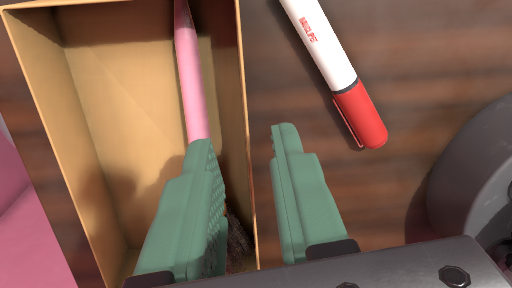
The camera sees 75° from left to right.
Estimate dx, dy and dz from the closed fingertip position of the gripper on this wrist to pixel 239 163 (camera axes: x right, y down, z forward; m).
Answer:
(-0.007, 0.007, 0.077)

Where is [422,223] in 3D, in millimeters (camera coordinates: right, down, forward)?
(134, 64, 272)

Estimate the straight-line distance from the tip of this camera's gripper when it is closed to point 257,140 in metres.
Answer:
0.073

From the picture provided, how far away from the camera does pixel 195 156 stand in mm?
133

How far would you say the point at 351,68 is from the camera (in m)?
0.194

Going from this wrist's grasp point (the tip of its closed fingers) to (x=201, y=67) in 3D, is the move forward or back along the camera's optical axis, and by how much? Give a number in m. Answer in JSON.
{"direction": "forward", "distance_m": 0.036}

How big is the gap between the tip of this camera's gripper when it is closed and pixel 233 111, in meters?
0.066

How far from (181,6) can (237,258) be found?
157 mm

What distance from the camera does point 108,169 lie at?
225mm

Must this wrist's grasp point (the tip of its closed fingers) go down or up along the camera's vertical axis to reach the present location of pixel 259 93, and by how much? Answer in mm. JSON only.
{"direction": "up", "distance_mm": 38}

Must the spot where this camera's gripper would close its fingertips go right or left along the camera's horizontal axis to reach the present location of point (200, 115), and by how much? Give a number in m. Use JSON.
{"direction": "left", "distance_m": 0.028}

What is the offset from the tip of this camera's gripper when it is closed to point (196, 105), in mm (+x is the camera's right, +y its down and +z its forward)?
(-30, -28, 37)

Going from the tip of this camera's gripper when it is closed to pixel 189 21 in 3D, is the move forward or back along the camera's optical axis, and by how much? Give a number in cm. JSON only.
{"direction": "forward", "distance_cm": 2.3}

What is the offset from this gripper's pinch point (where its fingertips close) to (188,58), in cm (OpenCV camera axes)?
(-3.2, -5.2, 2.7)

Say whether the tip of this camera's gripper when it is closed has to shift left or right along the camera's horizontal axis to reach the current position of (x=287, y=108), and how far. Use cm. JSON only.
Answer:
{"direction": "right", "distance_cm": 2.4}

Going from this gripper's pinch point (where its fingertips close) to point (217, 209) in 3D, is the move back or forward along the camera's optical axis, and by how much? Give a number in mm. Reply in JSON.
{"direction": "back", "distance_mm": 20}

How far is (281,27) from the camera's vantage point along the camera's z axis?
0.193 metres

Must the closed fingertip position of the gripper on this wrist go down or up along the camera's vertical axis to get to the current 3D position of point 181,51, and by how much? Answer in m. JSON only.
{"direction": "up", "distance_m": 0.056}
